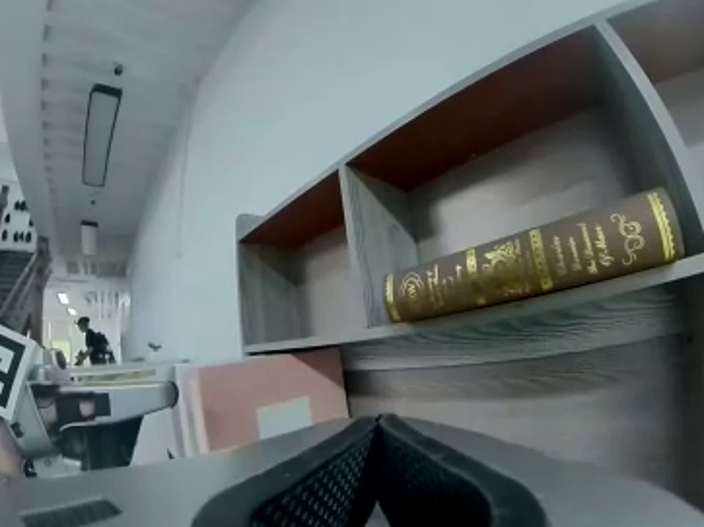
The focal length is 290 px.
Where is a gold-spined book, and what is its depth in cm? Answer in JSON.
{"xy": [533, 259], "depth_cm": 17.9}
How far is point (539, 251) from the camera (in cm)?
17.7
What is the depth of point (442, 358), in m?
0.376
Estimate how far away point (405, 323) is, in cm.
27.4
